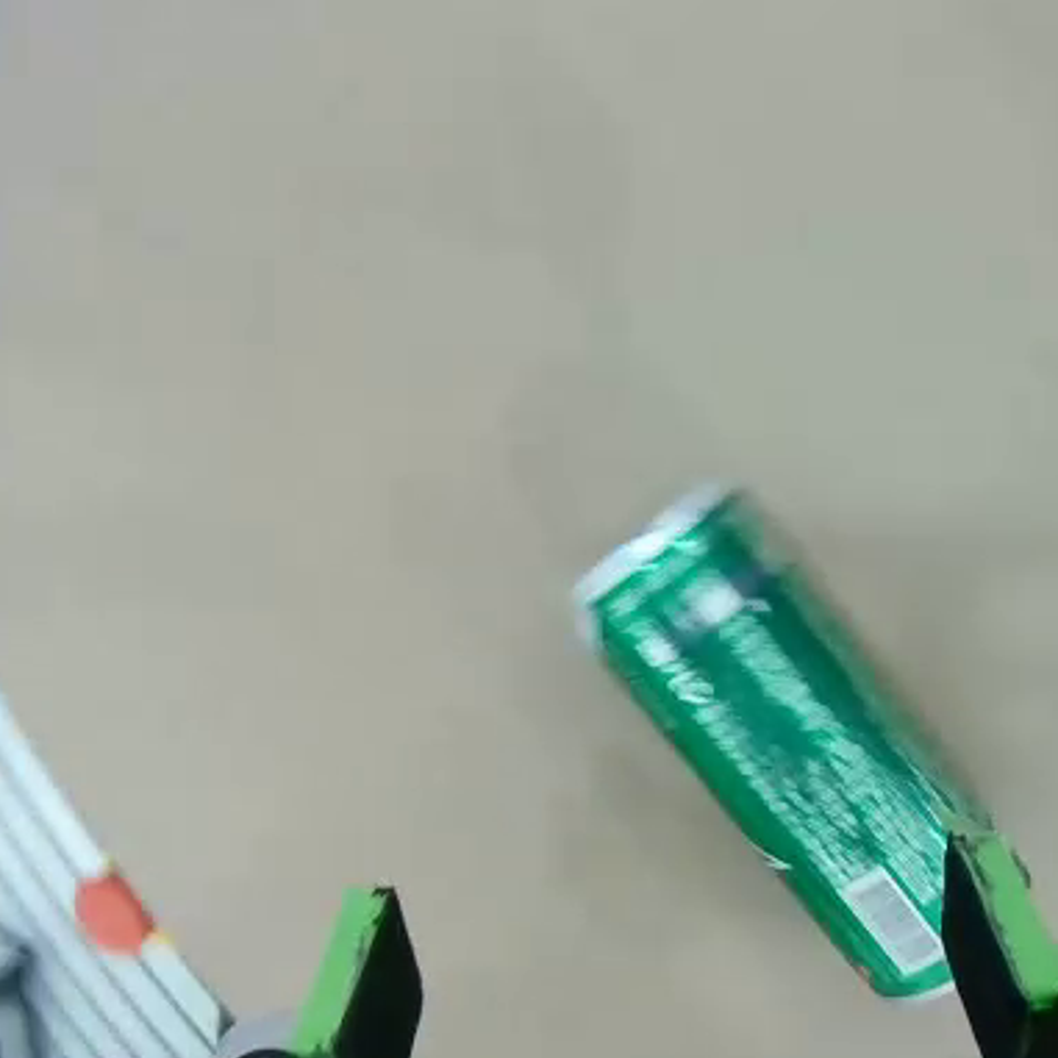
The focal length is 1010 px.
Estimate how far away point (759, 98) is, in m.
0.253
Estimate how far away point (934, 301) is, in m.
0.256
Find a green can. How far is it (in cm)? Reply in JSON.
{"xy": [703, 612], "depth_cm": 22.0}
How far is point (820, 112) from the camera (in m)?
0.252
